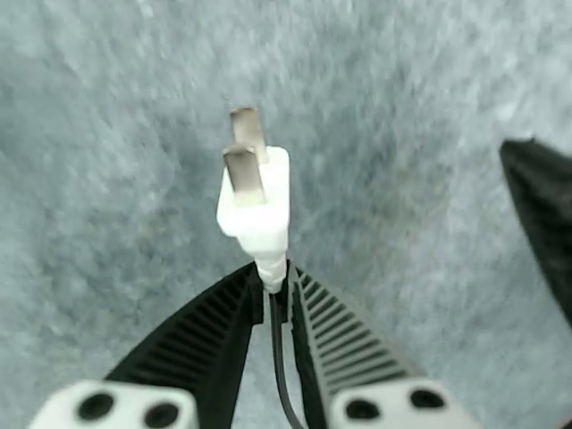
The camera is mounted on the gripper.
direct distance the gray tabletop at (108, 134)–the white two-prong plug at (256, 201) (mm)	63
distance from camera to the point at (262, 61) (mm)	113
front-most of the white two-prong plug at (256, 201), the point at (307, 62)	white two-prong plug at (256, 201)
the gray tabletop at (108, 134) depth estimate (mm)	124
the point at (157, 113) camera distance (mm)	120
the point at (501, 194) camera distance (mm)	138
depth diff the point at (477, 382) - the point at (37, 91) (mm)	79
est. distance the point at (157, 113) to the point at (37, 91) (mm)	34
